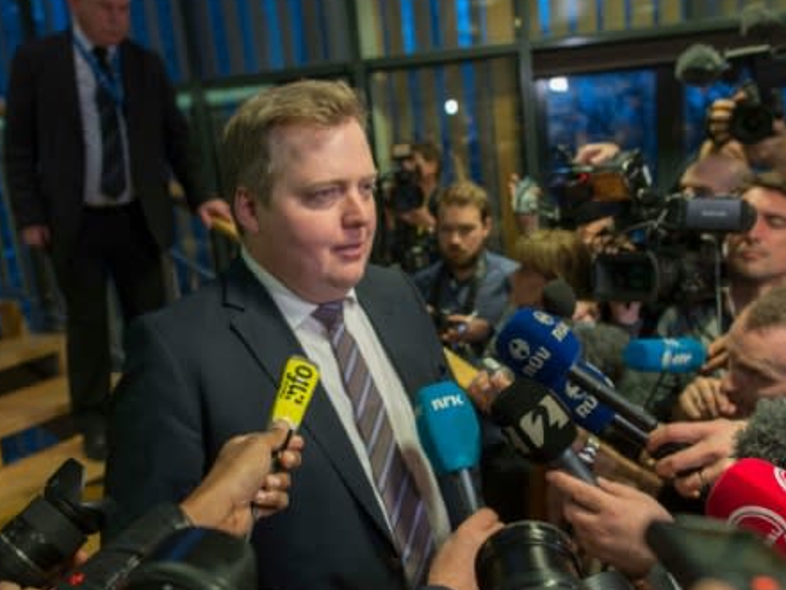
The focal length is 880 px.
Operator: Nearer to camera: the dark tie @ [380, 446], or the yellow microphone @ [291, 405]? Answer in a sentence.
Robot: From the camera's viewpoint, the closer of the dark tie @ [380, 446] and the yellow microphone @ [291, 405] is the yellow microphone.
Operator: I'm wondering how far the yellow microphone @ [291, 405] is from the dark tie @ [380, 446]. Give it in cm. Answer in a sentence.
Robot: The dark tie @ [380, 446] and the yellow microphone @ [291, 405] sit about 17.9 cm from each other.
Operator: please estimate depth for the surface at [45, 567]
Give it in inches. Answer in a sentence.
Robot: In camera coordinates, the surface at [45, 567] has a depth of 26.1 in.
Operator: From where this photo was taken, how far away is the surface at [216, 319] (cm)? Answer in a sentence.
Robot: Along the camera's viewing axis, the surface at [216, 319] is 91.0 cm out.
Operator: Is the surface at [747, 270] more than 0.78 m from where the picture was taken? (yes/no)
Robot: Yes
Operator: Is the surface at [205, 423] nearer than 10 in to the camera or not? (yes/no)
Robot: No
